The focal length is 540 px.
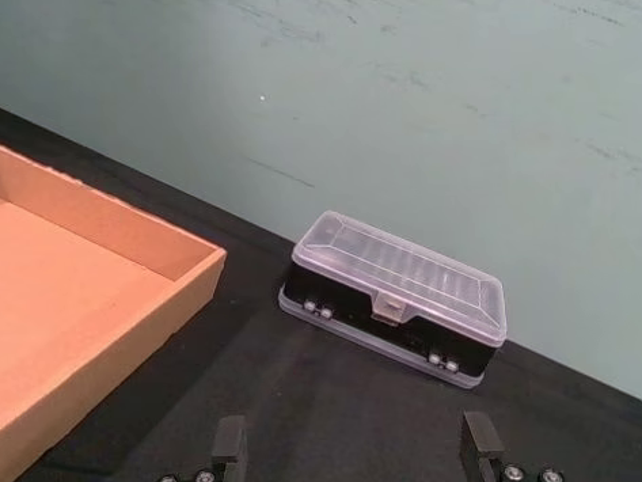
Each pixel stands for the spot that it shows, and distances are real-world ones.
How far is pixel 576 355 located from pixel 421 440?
489 mm

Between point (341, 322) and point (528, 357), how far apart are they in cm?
17.0

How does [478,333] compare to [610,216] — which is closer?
[478,333]

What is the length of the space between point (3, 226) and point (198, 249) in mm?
137

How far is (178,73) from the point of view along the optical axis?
76.1 centimetres

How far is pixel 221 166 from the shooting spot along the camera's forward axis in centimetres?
79.1

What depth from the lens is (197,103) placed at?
76.7 centimetres

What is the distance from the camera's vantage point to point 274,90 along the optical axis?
72.2cm

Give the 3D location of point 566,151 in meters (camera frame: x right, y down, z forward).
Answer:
(0.288, -0.105, 0.630)

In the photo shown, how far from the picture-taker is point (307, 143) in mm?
734

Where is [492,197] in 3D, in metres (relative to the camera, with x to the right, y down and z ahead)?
(0.216, -0.055, 0.677)

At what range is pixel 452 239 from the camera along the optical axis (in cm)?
71.4

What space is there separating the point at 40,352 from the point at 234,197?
0.540 metres

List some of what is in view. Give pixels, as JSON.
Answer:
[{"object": "clear-lidded black plastic case", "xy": [395, 298]}]

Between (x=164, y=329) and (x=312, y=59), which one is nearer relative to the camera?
(x=164, y=329)

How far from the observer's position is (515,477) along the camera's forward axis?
0.134 meters

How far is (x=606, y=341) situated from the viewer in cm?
69.3

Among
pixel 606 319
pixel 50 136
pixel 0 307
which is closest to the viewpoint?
pixel 0 307
